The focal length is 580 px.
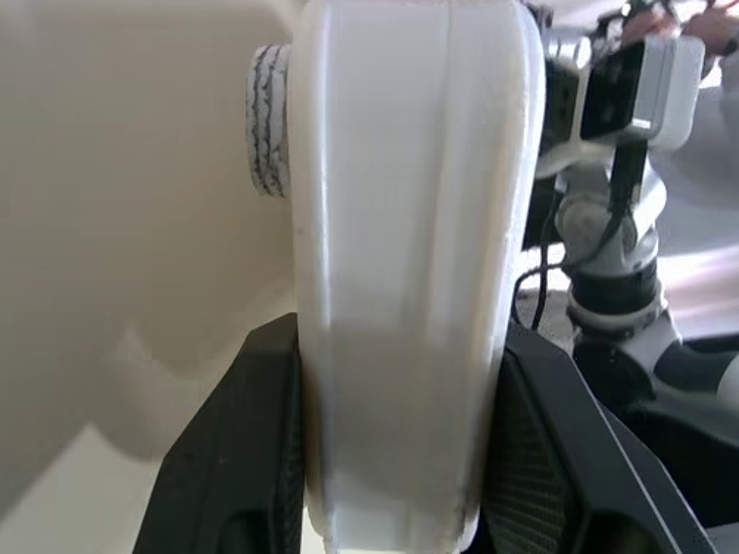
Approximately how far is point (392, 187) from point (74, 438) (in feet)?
0.23

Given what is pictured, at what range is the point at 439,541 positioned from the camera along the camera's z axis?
8.0 cm

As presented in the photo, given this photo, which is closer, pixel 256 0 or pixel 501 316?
pixel 501 316

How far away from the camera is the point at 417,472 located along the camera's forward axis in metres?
0.07

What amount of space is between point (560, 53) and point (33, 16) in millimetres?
246

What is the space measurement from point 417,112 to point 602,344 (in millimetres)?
430

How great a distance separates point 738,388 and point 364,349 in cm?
43.0

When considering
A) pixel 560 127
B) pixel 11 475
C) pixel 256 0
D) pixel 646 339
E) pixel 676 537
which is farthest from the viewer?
pixel 646 339

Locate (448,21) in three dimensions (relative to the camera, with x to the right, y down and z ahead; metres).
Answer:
(0.008, -0.028, 0.063)

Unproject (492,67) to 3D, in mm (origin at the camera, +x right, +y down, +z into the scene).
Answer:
(13, -22, 63)

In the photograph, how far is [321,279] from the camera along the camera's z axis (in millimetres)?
67

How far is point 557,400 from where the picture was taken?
6.5 cm

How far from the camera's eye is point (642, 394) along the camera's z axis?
0.44 meters

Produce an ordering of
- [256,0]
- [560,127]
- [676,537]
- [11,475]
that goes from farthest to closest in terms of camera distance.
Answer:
[560,127] > [256,0] > [11,475] > [676,537]

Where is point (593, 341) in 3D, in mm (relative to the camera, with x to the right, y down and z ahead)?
(173, 50, 453)

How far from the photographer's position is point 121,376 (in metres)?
0.10

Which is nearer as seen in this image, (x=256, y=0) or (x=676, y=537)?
(x=676, y=537)

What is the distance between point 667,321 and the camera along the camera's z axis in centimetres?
44.7

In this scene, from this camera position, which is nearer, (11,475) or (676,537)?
(676,537)

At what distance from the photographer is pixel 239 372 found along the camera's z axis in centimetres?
6.9

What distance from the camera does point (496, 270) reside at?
6.6 cm

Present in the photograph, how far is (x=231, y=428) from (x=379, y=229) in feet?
0.09
